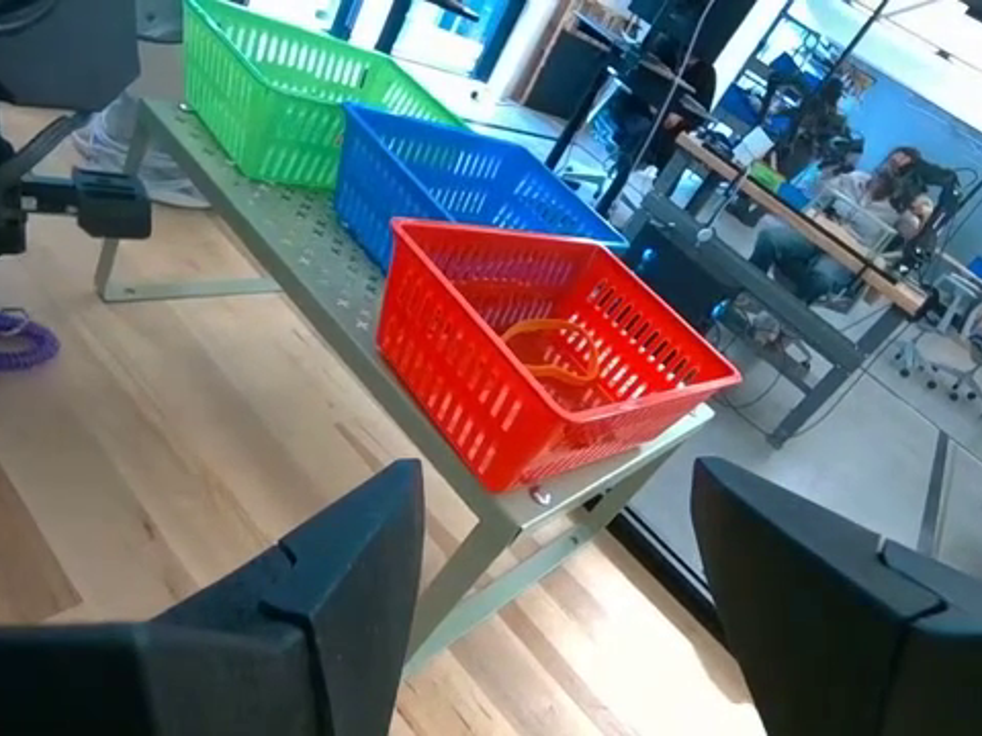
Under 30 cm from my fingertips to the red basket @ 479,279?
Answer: Yep.
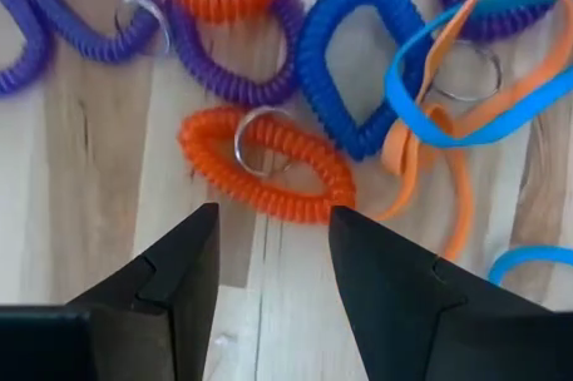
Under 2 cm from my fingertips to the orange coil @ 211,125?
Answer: Nope.
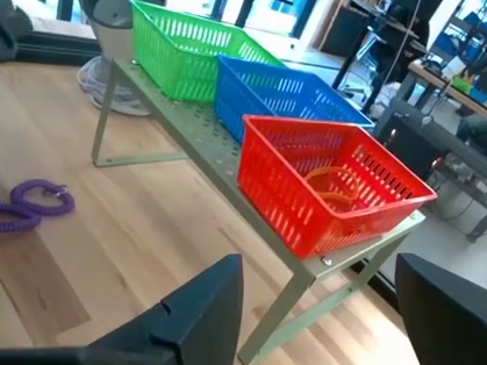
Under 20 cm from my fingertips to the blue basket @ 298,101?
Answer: Nope.
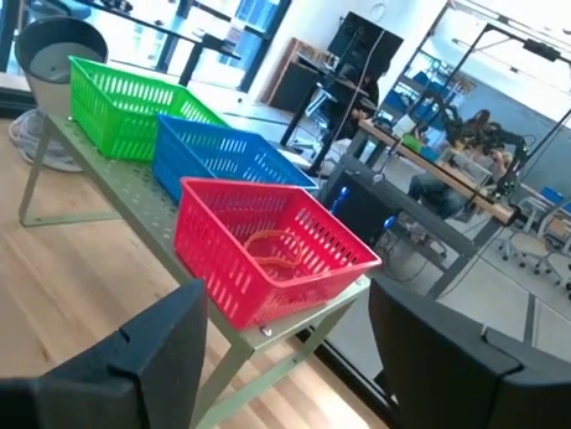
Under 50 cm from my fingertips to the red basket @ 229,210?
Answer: Yep.
